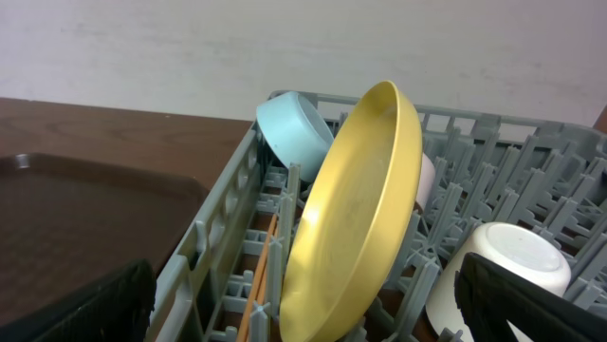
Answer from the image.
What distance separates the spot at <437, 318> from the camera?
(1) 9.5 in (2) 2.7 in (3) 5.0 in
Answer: 1
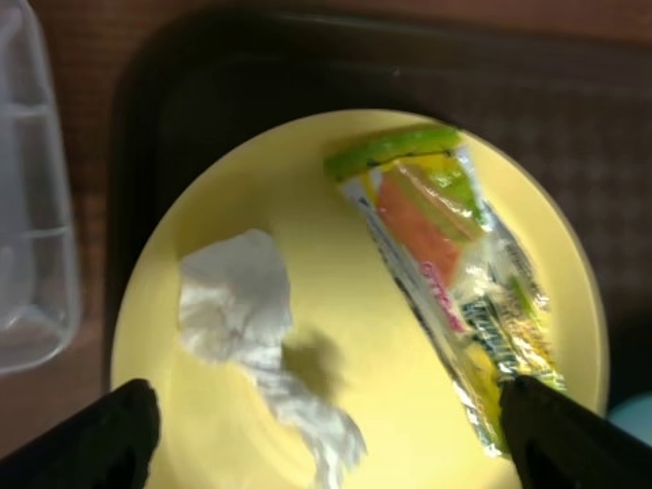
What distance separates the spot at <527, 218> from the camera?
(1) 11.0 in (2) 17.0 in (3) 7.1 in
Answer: 3
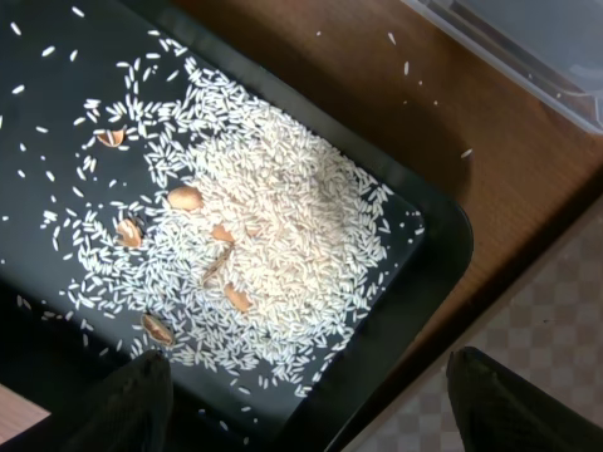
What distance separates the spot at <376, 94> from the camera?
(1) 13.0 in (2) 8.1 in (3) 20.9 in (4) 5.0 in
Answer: 2
